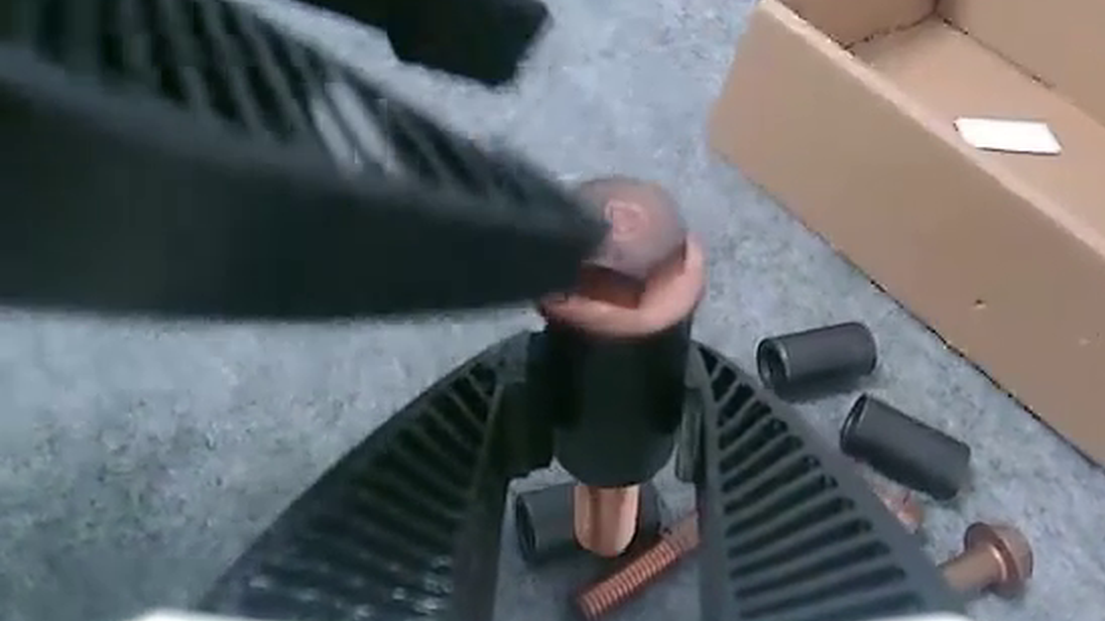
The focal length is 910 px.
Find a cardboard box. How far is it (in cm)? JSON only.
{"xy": [1099, 271], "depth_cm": 25.9}
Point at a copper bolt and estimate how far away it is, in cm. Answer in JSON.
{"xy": [997, 563], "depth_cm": 24.9}
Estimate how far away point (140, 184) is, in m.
0.061
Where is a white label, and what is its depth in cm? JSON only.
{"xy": [1033, 136], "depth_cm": 40.7}
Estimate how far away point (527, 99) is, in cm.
34.2
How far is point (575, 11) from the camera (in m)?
0.387
